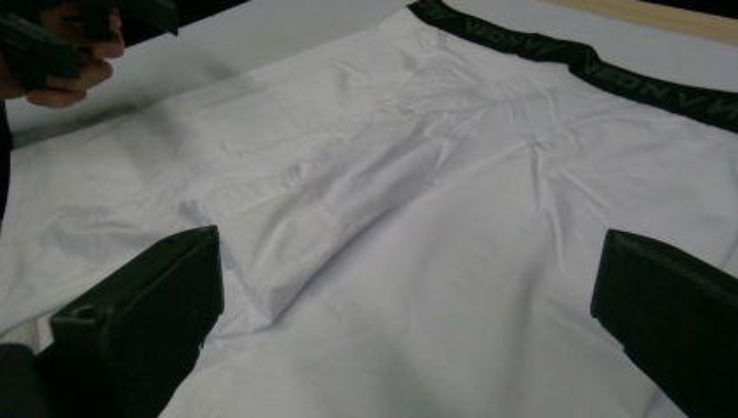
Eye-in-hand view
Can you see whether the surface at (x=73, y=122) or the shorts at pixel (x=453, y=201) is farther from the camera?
That's the surface at (x=73, y=122).

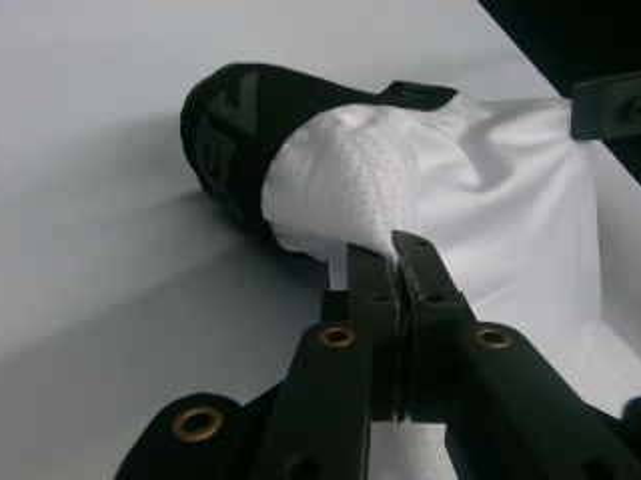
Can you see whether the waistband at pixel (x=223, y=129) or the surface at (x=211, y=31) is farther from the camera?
That's the surface at (x=211, y=31).

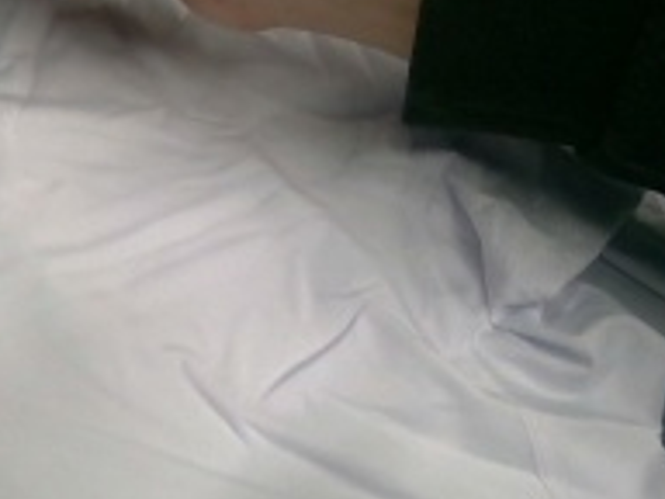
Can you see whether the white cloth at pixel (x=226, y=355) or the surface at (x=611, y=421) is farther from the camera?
That's the surface at (x=611, y=421).

